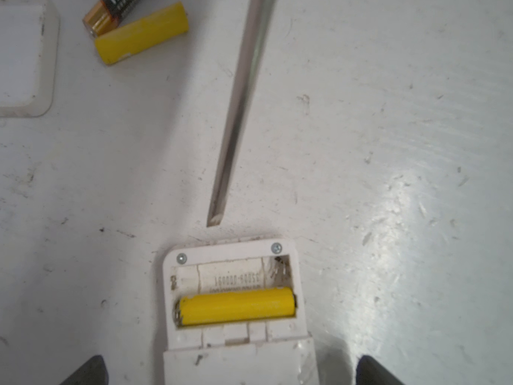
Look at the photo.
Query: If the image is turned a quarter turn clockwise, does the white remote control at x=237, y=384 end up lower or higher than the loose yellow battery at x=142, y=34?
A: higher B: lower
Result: B
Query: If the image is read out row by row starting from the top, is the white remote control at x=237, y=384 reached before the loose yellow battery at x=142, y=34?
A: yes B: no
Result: B
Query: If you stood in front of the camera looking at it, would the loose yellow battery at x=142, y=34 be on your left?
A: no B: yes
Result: A
